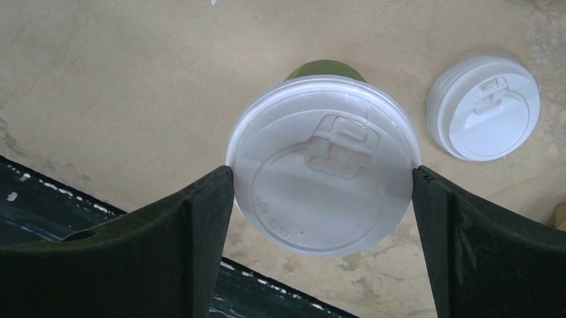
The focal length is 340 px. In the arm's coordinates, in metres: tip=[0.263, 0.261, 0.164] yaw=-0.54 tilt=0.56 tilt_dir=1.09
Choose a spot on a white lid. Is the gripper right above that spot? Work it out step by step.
White lid: at (323, 159)
Spot straight below the gripper: (322, 172)
Offset right in the image ≈ 0.000 m
Offset up in the image ≈ 0.007 m
Image right, in the arm's axes = (cos(yaw), sin(yaw)) = (cos(-0.54), sin(-0.54)) = (0.858, -0.514)
Image up, in the arm's axes = (-sin(yaw), cos(yaw)) = (0.514, 0.858)
Move = offset right · image right + offset up · image up = 0.000 · (0.858, -0.514) + 0.007 · (0.514, 0.858) = (0.004, 0.006) m
Goal = tip + move = (0.263, 0.261) + (0.004, 0.006) = (0.267, 0.267) m
Distance to move = √(0.004² + 0.006²) = 0.007 m
Lined up (within 0.02 m)? 0.007 < 0.02, so yes
